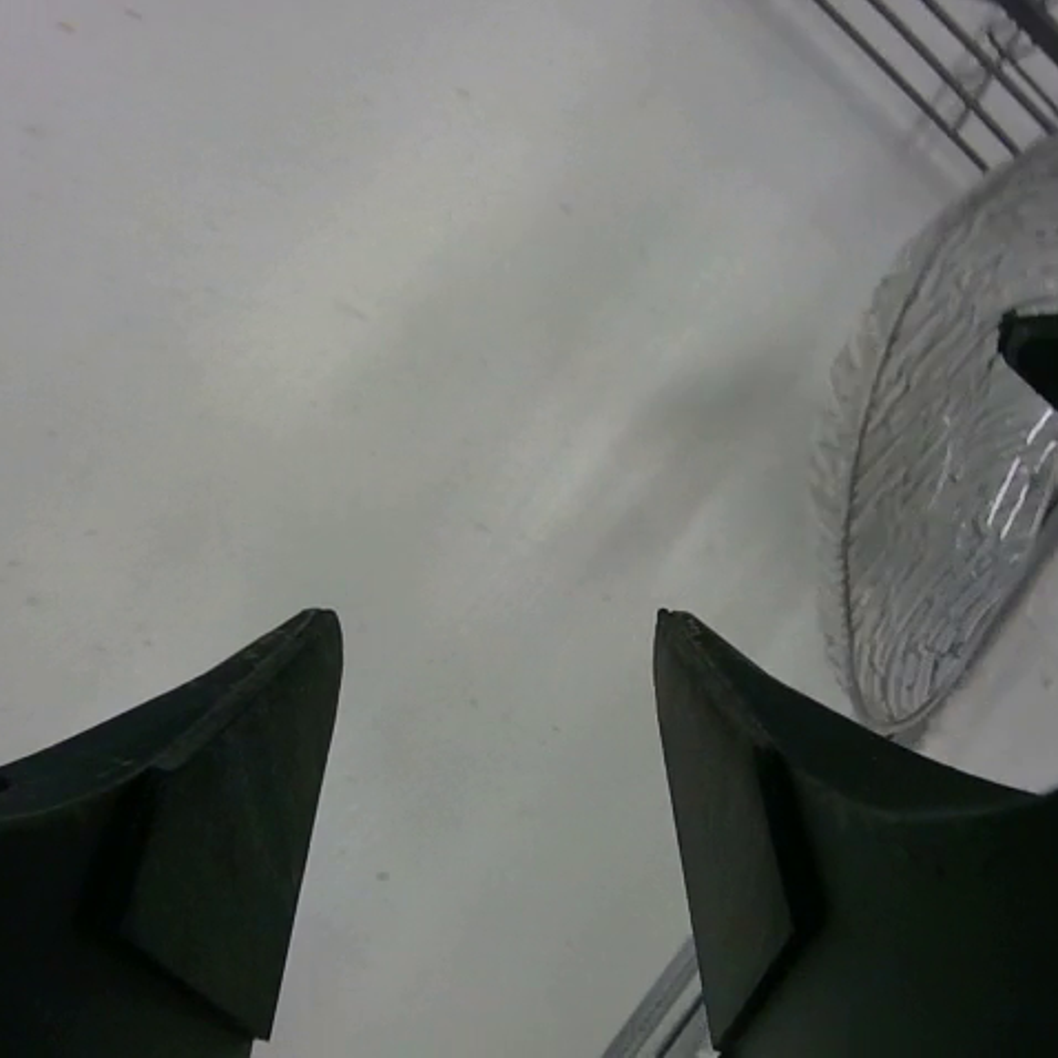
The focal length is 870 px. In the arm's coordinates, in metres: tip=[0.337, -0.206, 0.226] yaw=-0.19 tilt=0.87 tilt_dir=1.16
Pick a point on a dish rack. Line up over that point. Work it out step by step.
Dish rack: pixel (932, 45)
Spot straight below the gripper: (385, 554)
Offset right in the picture ≈ 0.263 m
Offset up in the picture ≈ 0.241 m
Picture right, in the arm's axes = (cos(yaw), sin(yaw)) = (cos(-0.19), sin(-0.19)) = (0.982, -0.189)
Picture up, in the arm's axes = (-sin(yaw), cos(yaw)) = (0.189, 0.982)
Move = offset right × picture right + offset up × picture up = 0.263 × (0.982, -0.189) + 0.241 × (0.189, 0.982) = (0.304, 0.187) m
Goal = tip + move = (0.337, -0.206) + (0.304, 0.187) = (0.641, -0.019) m
Distance to move = √(0.304² + 0.187²) = 0.357 m
Lined up already (within 0.02 m)? 0.357 ≥ 0.02, so no
